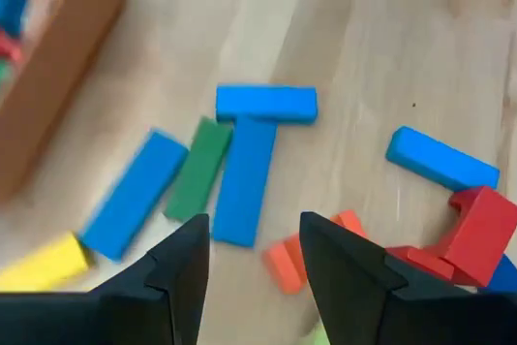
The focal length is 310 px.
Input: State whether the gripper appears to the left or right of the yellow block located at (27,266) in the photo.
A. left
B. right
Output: B
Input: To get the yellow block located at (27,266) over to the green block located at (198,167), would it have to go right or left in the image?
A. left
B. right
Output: B
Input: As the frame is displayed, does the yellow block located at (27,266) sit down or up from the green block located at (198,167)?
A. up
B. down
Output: B
